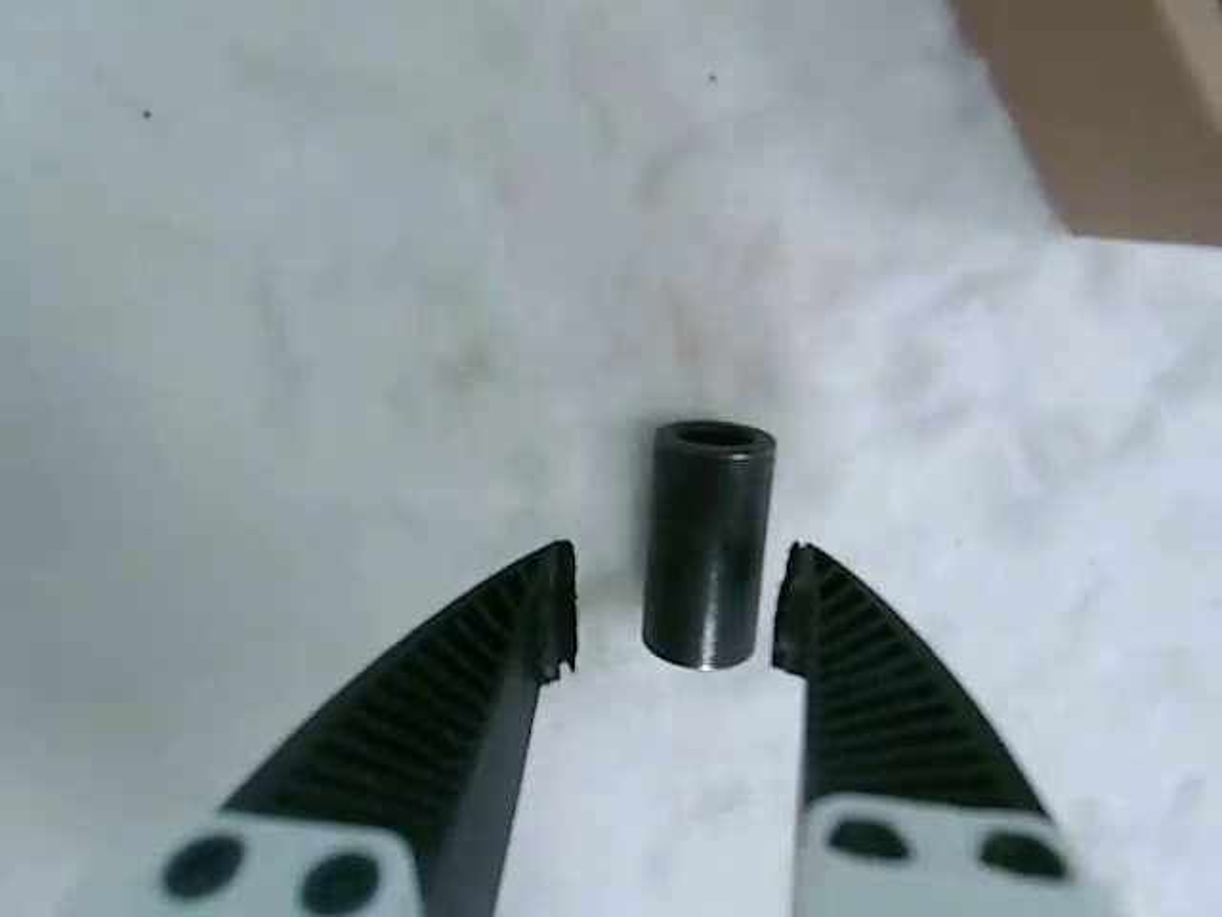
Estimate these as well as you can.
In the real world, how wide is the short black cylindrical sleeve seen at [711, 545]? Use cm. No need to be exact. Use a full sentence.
The short black cylindrical sleeve seen at [711, 545] is roughly 2 centimeters across.

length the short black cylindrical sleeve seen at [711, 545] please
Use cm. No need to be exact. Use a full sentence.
The span of the short black cylindrical sleeve seen at [711, 545] along its longest direction is 4 centimeters.

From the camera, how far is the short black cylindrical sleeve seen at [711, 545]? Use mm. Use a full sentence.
The short black cylindrical sleeve seen at [711, 545] sits 120 millimeters from the camera.

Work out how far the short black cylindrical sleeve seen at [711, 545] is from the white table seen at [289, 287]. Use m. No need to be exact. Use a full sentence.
The short black cylindrical sleeve seen at [711, 545] and the white table seen at [289, 287] are 0.07 meters apart.

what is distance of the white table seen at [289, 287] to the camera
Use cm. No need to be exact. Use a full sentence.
The white table seen at [289, 287] has a depth from the camera of 13 centimeters.

